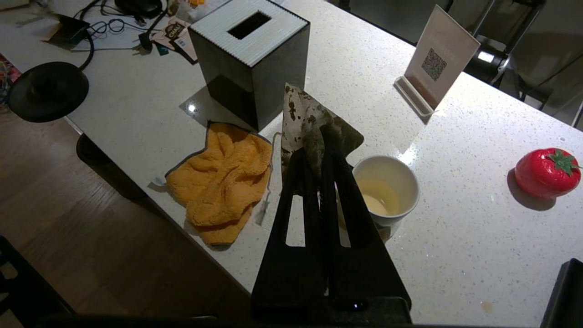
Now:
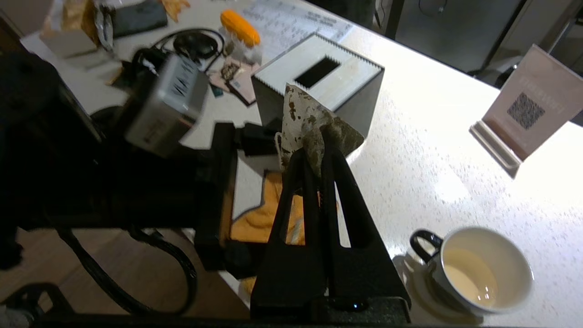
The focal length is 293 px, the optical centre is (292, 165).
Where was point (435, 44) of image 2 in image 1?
[386, 15]
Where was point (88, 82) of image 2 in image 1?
[22, 39]
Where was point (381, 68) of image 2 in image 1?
[308, 22]
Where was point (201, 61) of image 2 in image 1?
[145, 20]
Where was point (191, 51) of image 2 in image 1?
[133, 9]
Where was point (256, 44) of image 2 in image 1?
[201, 4]
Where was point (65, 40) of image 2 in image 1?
out of view
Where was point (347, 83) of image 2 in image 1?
[276, 34]
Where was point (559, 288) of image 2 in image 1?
[450, 208]
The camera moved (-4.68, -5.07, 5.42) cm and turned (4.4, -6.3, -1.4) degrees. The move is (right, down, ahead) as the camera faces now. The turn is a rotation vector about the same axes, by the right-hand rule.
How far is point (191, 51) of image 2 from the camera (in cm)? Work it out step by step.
Same point in image 1: (133, 9)
Lens distortion: small
With the camera's turn undone = (133, 9) rotated by (-4.4, 6.3, 1.4) degrees = (180, 40)
Shift in x = 180 - 191 = -11 px
Pixels from centre = 180 - 292 = -112 px
Depth = (focal length × move right - pixels from centre × move ahead) / shift = (293 × (-4.68) - (-112) × 5.42) / (-11) = (-1371.24 - (-607.04)) / (-11) = -764.2 / (-11) = 69.5 cm
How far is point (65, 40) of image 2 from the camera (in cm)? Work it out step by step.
Same point in image 1: out of view, so can't triangulate
Depth ≈ 70.6 cm
